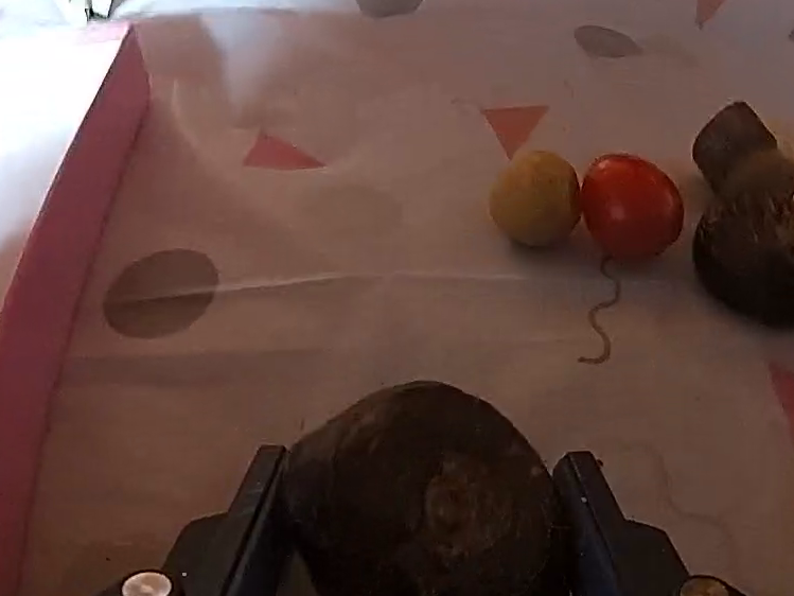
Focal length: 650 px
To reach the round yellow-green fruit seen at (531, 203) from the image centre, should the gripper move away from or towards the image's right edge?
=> Towards.
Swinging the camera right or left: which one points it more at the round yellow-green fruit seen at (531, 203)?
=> Right.
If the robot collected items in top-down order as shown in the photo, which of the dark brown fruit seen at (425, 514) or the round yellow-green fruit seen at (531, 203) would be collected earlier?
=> The round yellow-green fruit.
